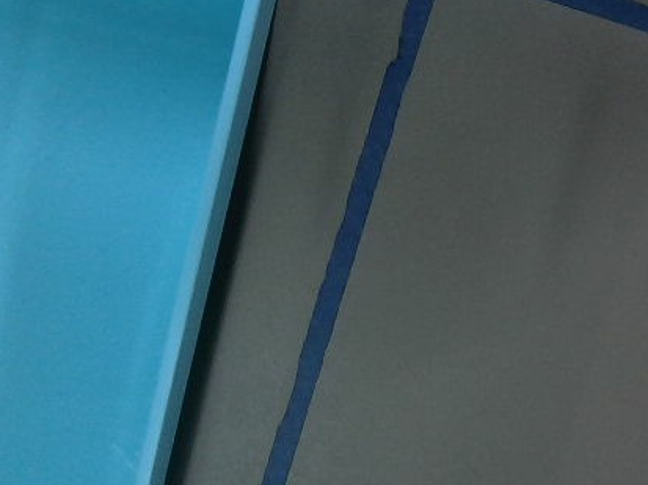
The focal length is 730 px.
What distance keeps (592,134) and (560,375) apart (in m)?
0.105

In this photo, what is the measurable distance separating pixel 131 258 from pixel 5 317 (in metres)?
0.060

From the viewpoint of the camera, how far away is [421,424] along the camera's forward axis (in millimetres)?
316

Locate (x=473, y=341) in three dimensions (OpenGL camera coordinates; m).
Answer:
(0.065, -0.043, -0.311)

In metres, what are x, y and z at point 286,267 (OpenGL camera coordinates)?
(-0.016, -0.011, -0.309)

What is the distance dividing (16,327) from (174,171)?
0.095m

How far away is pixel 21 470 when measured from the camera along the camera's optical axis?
12.56 inches

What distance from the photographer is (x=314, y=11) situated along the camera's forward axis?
298 mm

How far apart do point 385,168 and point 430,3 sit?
0.069 m

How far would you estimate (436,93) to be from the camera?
30.1 centimetres

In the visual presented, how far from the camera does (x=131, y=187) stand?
0.306 meters

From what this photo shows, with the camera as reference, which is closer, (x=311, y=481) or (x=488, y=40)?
(x=488, y=40)

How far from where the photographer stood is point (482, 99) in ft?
0.987

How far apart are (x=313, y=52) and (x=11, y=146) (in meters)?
0.130

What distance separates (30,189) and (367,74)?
0.484 ft

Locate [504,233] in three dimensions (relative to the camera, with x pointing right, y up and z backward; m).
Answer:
(0.077, 0.004, -0.306)

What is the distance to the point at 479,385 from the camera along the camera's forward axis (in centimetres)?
31.3

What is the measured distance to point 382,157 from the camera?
30.4cm

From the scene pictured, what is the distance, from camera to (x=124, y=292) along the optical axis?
1.019 feet
